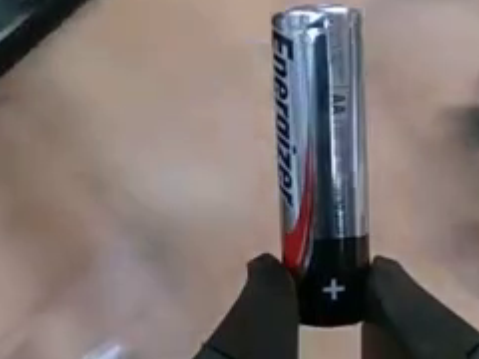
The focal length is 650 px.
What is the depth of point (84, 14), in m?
0.49
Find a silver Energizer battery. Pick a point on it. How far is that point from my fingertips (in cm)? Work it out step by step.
Where the fingertips would meet: at (320, 292), depth ≈ 10.9 cm
Silver Energizer battery: at (322, 158), depth ≈ 9.7 cm
Ahead = object depth - fingertip depth = 9.7 - 10.9 = -1.2 cm
Right of the fingertips ≈ -0.1 cm
Down from the fingertips ≈ -2.2 cm
Total distance = √(ahead² + right² + down²) = √((-1.2)² + (-0.1)² + (-2.2)²) = 2.5 cm
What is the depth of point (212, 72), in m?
0.39
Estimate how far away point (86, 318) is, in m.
0.34
